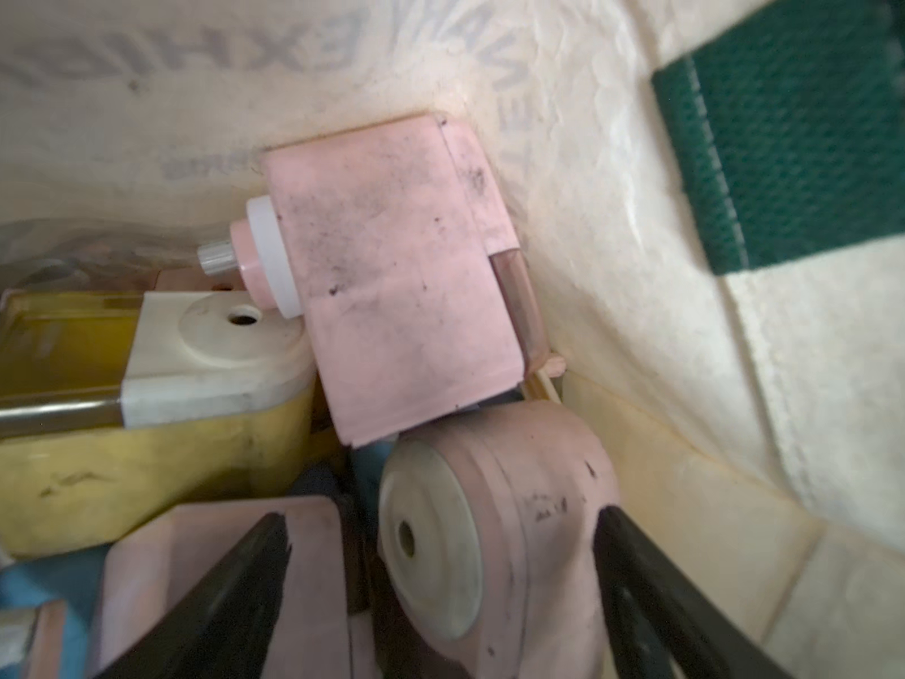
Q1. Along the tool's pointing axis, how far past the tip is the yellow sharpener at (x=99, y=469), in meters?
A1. 0.012 meters

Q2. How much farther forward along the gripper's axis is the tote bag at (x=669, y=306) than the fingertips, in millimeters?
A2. 27 millimeters

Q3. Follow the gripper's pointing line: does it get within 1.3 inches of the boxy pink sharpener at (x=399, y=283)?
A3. no

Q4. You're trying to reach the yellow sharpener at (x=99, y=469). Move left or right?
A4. left

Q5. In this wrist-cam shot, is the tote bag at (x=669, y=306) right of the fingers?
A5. yes

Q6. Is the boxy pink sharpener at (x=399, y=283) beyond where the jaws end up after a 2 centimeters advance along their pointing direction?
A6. yes

